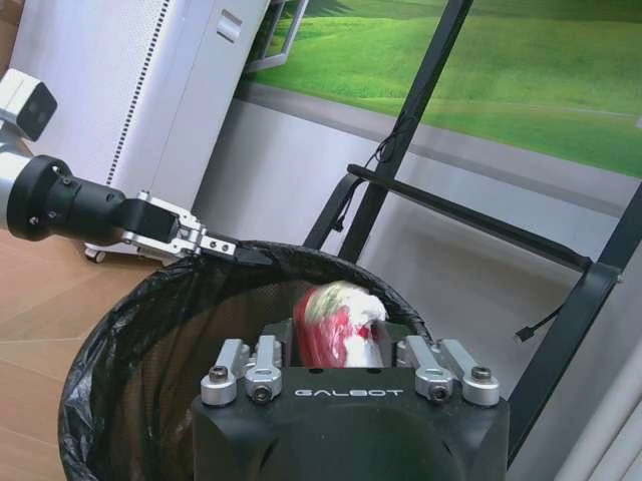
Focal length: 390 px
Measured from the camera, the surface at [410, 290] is 1059 millimeters away.
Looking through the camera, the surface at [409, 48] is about 1161 millimeters away.
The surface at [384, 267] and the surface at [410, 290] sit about 105 millimeters from each other.
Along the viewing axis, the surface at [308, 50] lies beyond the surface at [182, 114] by 235 millimeters.
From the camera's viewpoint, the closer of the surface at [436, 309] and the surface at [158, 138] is the surface at [436, 309].
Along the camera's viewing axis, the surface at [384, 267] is 1124 millimeters out.
